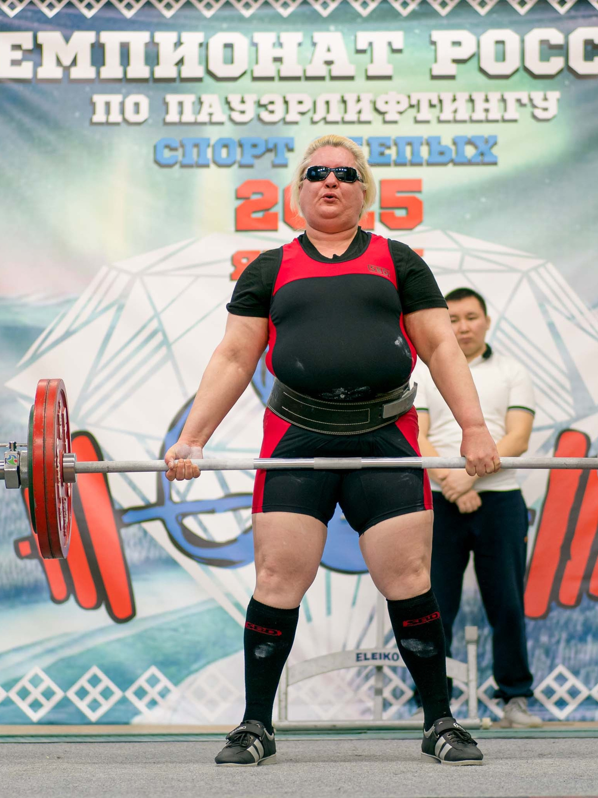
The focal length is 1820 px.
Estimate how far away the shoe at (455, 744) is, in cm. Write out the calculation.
Edge pixels: (421, 751), (481, 751)
True size across the line of sight ~ 14.8 cm
Apparent size = 481 - 421 = 60 px
Distance from the camera = focal length * true size / apparent size = 1820 * 14.8 / 60 = 448.9 cm
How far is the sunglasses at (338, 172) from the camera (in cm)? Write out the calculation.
Edge pixels: (304, 174), (359, 175)
True size across the line of sight ~ 14.5 cm
Apparent size = sqrt((359 - 304)**2 + (175 - 174)**2) = 55 px
Distance from the camera = focal length * true size / apparent size = 1820 * 14.5 / 55 = 479.8 cm
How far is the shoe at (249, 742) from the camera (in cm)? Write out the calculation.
Edge pixels: (214, 758), (276, 758)
True size across the line of sight ~ 15.3 cm
Apparent size = 276 - 214 = 62 px
Distance from the camera = focal length * true size / apparent size = 1820 * 15.3 / 62 = 449.1 cm
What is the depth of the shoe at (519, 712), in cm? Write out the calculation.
Edge pixels: (500, 721), (543, 721)
True size across the line of sight ~ 15.9 cm
Apparent size = 543 - 500 = 43 px
Distance from the camera = focal length * true size / apparent size = 1820 * 15.9 / 43 = 673.0 cm
